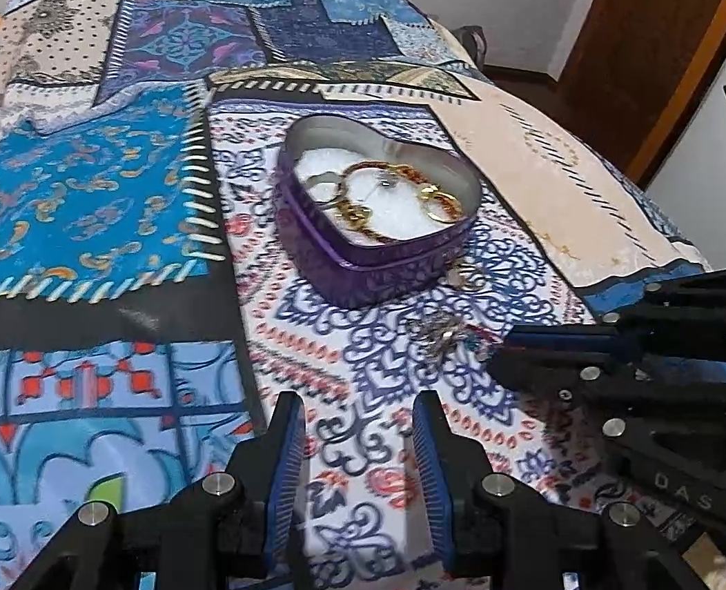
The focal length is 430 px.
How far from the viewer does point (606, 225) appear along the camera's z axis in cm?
26.7

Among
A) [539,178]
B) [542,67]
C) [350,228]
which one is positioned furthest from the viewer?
[542,67]

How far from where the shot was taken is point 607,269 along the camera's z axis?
23.0cm

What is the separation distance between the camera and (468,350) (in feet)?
0.561

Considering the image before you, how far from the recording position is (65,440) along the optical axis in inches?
4.38

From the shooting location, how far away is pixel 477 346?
173 millimetres

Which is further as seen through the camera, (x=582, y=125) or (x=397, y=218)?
(x=582, y=125)

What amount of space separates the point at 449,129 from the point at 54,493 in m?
0.324

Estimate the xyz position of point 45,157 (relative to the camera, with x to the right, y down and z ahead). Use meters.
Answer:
(-0.199, -0.087, 0.201)

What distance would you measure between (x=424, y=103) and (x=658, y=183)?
1105mm

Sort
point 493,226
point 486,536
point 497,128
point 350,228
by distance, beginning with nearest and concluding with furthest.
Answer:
1. point 486,536
2. point 350,228
3. point 493,226
4. point 497,128

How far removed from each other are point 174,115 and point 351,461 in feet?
0.888

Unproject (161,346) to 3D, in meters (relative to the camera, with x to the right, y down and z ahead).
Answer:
(-0.078, 0.020, 0.150)

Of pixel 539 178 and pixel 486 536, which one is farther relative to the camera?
pixel 539 178

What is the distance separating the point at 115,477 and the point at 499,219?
230 millimetres

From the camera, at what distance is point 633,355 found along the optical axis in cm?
13.3

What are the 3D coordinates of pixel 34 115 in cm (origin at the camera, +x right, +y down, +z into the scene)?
(-32.8, -18.0, 30.0)

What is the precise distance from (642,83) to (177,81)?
6.024 feet

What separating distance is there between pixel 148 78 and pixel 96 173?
232 millimetres

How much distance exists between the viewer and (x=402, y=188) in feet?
0.669

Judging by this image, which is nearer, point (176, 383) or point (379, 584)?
point (379, 584)

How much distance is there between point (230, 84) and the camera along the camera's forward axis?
270 millimetres

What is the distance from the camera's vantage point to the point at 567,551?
0.200 feet
